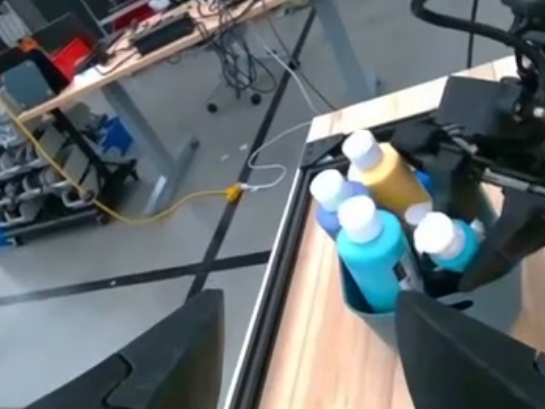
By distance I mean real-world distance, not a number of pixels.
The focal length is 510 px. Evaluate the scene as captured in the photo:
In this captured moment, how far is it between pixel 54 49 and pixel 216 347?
9.025ft

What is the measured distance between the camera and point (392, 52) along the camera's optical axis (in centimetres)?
295.9

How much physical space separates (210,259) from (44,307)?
101.1 cm

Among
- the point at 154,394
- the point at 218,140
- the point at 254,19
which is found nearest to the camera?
the point at 154,394

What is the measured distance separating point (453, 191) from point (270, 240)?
1.794 meters

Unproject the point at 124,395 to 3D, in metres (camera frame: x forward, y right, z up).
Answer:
(0.062, -0.019, -0.024)

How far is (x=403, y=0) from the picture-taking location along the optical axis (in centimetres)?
342.5

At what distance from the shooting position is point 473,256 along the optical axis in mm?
348

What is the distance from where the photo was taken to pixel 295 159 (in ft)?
8.441

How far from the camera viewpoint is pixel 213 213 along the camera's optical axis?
8.316 ft

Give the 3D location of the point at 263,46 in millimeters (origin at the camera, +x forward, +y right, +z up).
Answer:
(3720, -64, 1141)

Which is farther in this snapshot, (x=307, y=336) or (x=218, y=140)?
(x=218, y=140)

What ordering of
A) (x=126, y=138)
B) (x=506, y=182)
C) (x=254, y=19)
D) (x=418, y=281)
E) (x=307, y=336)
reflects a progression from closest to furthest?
(x=506, y=182) < (x=418, y=281) < (x=307, y=336) < (x=254, y=19) < (x=126, y=138)

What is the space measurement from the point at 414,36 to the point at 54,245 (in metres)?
2.484

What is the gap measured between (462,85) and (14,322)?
2.811m

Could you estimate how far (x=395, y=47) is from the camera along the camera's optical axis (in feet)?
9.752

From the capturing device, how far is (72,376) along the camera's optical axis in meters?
2.055

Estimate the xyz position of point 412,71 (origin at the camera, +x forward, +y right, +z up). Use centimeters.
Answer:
(267.7, 72.9, 69.2)

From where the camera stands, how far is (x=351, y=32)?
11.268 ft

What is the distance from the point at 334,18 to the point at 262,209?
3.021 ft

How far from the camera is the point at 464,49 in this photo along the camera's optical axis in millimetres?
2618

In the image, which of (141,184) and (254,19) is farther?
(141,184)
